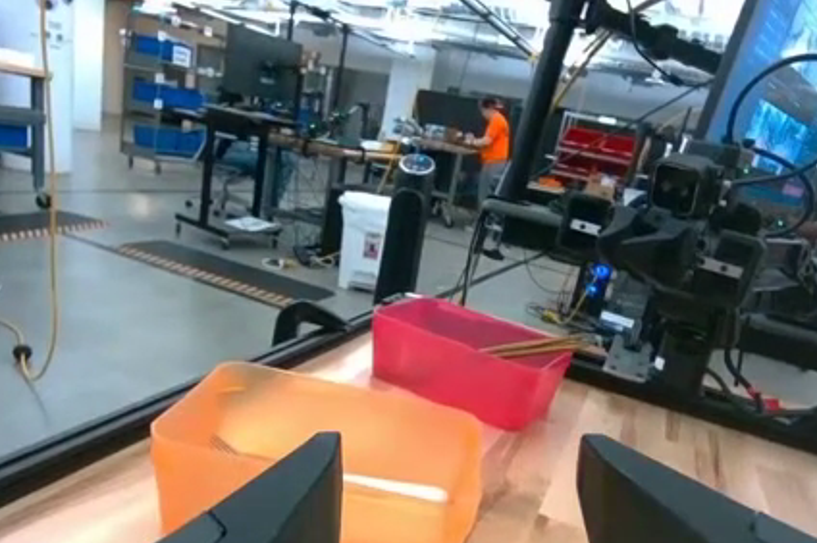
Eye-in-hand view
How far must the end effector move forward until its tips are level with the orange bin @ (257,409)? 30.7 cm
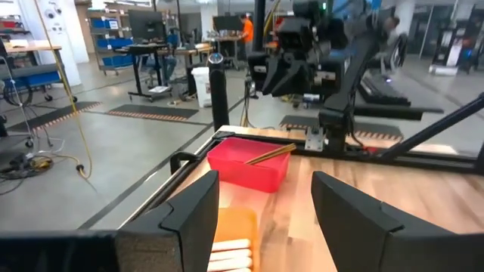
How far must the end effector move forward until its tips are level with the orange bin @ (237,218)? 24.8 cm
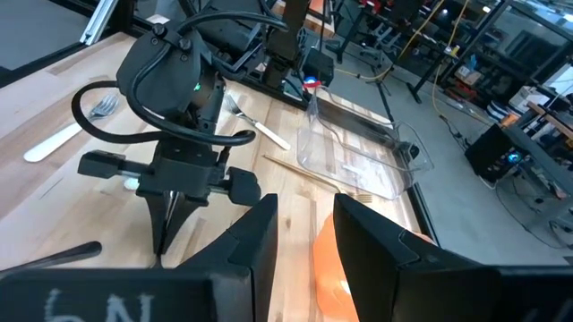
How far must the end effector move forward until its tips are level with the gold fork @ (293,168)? 40.9 cm
